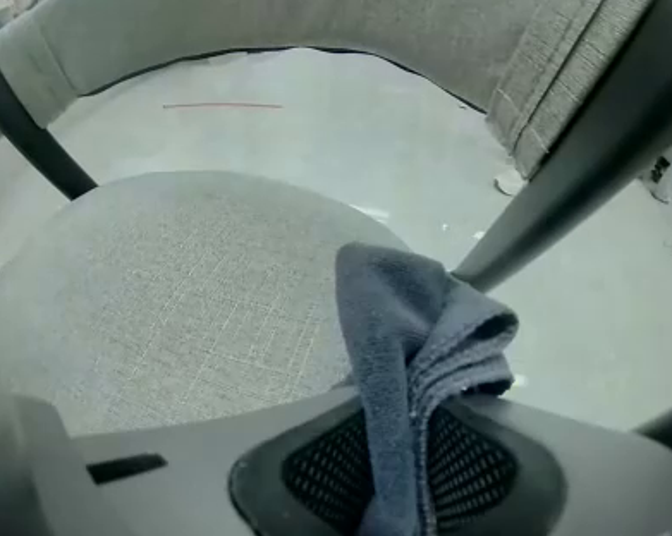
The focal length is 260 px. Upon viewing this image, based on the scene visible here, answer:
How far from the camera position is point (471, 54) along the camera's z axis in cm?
10.6

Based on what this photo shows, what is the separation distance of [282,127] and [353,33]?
1.175 metres

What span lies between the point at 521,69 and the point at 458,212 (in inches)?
32.06

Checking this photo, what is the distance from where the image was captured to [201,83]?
1730 millimetres

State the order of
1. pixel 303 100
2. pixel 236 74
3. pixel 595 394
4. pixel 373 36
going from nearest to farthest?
pixel 373 36
pixel 595 394
pixel 303 100
pixel 236 74

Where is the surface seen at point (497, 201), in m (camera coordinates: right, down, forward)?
(0.613, -0.261, 0.845)

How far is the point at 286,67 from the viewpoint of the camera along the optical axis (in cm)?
186.7

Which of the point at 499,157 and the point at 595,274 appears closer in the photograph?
the point at 595,274

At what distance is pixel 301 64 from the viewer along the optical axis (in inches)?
76.19

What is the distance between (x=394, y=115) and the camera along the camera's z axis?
1292 millimetres

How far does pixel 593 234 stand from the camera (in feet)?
2.394

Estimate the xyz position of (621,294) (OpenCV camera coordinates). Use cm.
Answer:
(99.4, 10.9, 56.3)

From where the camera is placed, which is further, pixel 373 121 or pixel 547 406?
pixel 373 121

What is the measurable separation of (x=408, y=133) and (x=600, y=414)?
136.4 centimetres

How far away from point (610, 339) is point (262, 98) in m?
2.050

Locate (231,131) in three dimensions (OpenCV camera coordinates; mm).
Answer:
(-543, -659, 1202)

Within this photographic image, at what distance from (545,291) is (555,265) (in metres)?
0.141

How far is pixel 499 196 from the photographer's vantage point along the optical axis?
865mm

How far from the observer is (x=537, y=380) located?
0.465m

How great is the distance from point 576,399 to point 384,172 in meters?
0.979

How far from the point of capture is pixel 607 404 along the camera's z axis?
391 mm

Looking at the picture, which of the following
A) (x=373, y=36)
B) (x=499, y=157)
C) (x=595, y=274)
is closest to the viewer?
(x=373, y=36)

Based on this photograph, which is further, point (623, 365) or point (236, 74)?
point (236, 74)
